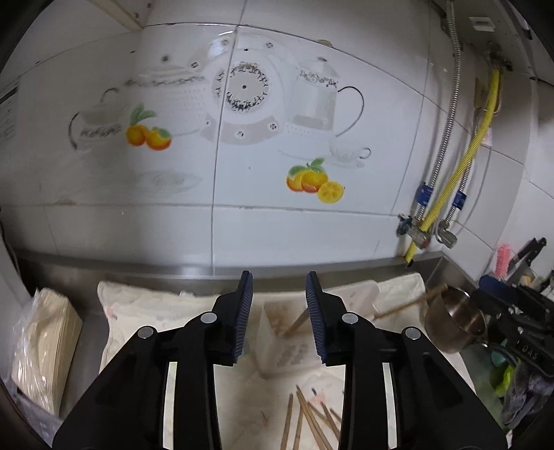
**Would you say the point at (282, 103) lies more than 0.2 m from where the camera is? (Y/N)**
Y

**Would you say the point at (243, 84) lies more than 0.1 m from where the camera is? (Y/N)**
Y

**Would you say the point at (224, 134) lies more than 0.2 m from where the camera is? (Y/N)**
Y

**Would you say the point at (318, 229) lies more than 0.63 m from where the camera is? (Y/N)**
N

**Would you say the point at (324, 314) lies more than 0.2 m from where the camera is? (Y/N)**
N

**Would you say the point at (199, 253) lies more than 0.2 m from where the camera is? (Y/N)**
Y

